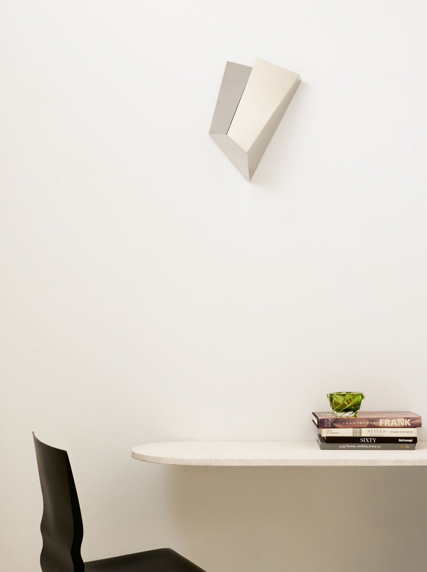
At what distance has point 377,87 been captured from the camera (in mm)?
1506

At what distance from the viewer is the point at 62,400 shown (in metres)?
1.51

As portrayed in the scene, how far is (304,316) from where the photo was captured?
1.49m

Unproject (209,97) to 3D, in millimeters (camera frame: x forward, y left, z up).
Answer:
(1527, 13, 674)

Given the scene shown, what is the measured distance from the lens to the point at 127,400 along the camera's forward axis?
150 cm

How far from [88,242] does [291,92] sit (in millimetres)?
889

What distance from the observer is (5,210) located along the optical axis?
5.15ft

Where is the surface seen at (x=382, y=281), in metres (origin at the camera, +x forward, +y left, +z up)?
(1.48, -0.59, 0.02)

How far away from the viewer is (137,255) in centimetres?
153

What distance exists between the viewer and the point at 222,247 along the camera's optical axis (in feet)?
4.97

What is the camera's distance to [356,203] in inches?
59.2

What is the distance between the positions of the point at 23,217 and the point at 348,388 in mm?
1305

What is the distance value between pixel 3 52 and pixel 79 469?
154 cm

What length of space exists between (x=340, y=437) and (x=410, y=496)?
441 mm

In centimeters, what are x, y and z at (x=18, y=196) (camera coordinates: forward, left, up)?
(156, 71, 33)

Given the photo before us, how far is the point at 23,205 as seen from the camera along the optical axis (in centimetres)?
156

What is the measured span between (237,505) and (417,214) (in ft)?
3.89

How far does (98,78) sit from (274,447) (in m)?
1.41
